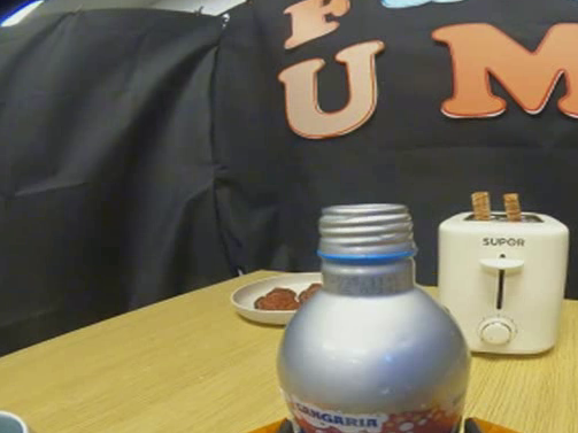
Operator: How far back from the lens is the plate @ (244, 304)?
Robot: The range from the camera to the plate @ (244, 304) is 0.527 meters.
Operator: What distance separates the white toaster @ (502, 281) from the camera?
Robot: The scene depth at the white toaster @ (502, 281) is 0.309 meters.
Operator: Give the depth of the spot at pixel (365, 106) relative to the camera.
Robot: As far as I can tell, the spot at pixel (365, 106) is 0.775 meters from the camera.
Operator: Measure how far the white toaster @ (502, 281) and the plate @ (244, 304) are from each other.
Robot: The estimated distance from the plate @ (244, 304) to the white toaster @ (502, 281) is 0.354 meters.
